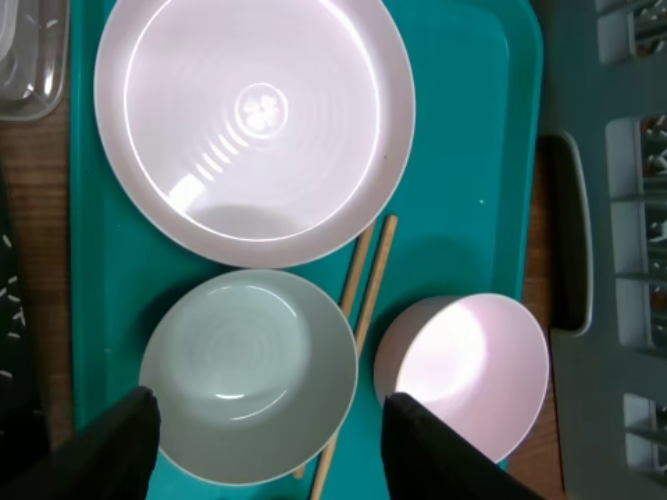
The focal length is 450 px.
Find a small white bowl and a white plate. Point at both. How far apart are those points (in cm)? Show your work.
Small white bowl: at (463, 353), depth ≈ 33.2 cm
White plate: at (257, 102), depth ≈ 26.7 cm
Offset across the image ≈ 22.2 cm
Depth offset = 33.2 - 26.7 = 6.5 cm
Total distance = √(offset across the image² + depth offset²) = √(22.2² + 6.5²) = 23.1 cm
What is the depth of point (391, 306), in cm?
31.2
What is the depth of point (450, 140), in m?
0.312
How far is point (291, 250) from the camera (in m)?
0.274
